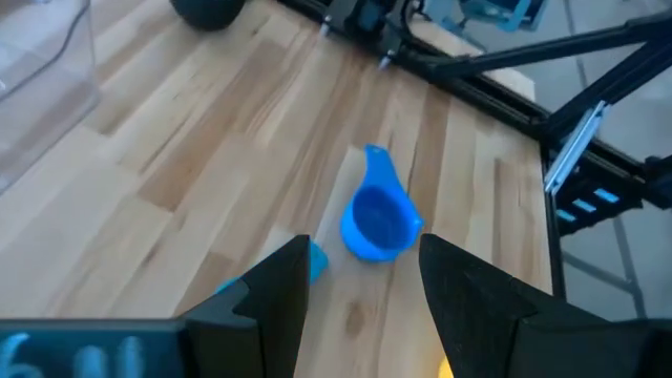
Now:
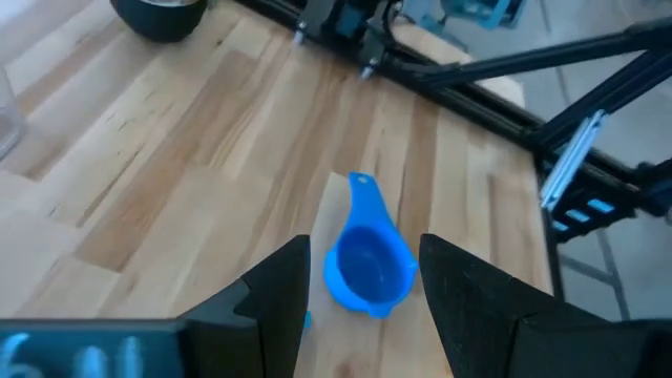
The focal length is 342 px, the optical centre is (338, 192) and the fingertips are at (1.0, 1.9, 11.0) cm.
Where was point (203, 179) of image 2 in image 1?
[240, 143]
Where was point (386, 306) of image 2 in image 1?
[394, 252]
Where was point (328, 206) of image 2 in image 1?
[346, 172]
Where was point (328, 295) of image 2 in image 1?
[343, 245]
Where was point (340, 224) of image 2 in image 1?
[356, 184]
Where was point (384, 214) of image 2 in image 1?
[395, 180]
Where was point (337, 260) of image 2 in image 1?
[353, 213]
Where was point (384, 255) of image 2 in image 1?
[394, 212]
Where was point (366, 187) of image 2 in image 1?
[380, 157]
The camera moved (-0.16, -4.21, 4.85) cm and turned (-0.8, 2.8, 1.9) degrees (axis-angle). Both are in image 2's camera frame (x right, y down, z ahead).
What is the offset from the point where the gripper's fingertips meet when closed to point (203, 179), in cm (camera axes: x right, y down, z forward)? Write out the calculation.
In image 1: (240, 143)
Lens distortion: small
With the camera's turn undone = (240, 143) rotated by (0.8, -2.8, -1.9) degrees = (220, 141)
Shift in y = 141 - 179 = -38 px
Pixels from centre = 141 - 192 = -51 px
Depth = (focal length * move down - pixels from centre * move ahead) / shift = (342 * (-4.21) - (-51) * 4.85) / (-38) = (-1439.82 - (-247.35)) / (-38) = -1192.47 / (-38) = 31.4 cm
Right of the camera = (x - centre x) * depth / focal length = (203 - 338) * 31.4 / 342 = -12.4 cm
Down from the camera = (y - centre y) * depth / focal length = (179 - 192) * 31.4 / 342 = -1.2 cm
Offset = (right, down, depth) - fingertips = (-12.4, -1.2, 31.4) - (1.0, 1.9, 11.0) = (-13.4, -3.1, 20.4) cm
Between the fingers? no
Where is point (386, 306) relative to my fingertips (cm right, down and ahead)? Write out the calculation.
In image 1: (394, 252)
Lens distortion: small
With the camera's turn undone = (394, 252) rotated by (0.8, -2.8, -1.9) degrees = (379, 245)
Shift in y = 245 - 306 = -61 px
Pixels from centre = 245 - 192 = 53 px
Depth = (focal length * move down - pixels from centre * move ahead) / shift = (342 * (-4.21) - 53 * 4.85) / (-61) = (-1439.82 - 257.05) / (-61) = -1696.87 / (-61) = 27.8 cm
Right of the camera = (x - centre x) * depth / focal length = (386 - 338) * 27.8 / 342 = 3.9 cm
Down from the camera = (y - centre y) * depth / focal length = (306 - 192) * 27.8 / 342 = 9.3 cm
Offset = (right, down, depth) - fingertips = (3.9, 9.3, 27.8) - (1.0, 1.9, 11.0) = (2.9, 7.4, 16.8) cm
Between the fingers? no
